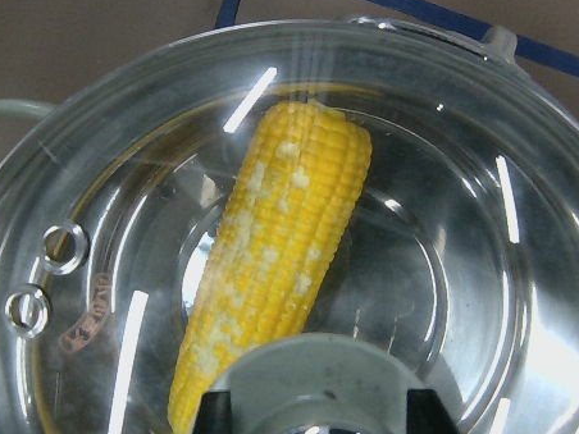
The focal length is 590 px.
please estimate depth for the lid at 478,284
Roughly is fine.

11 inches, roughly.

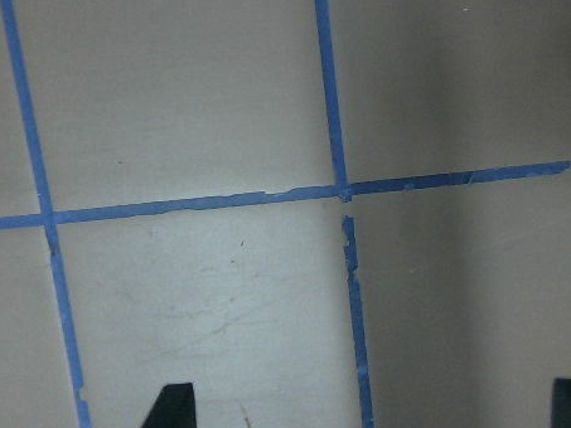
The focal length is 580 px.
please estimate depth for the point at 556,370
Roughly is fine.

19 inches, roughly.

